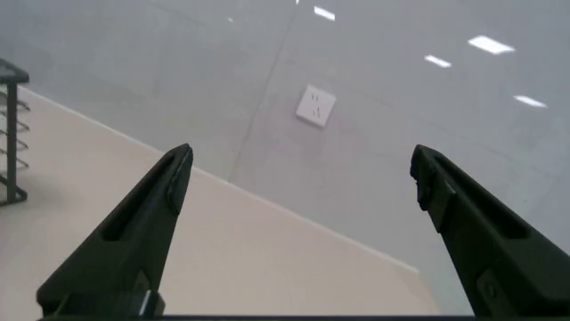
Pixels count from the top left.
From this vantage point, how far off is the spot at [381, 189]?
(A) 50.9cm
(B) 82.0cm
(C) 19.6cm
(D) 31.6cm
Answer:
B
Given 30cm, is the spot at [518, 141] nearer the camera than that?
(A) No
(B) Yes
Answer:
A
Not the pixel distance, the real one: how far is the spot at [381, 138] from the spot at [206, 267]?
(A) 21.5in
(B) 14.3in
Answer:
A
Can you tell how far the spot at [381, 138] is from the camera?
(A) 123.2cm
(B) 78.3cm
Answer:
B
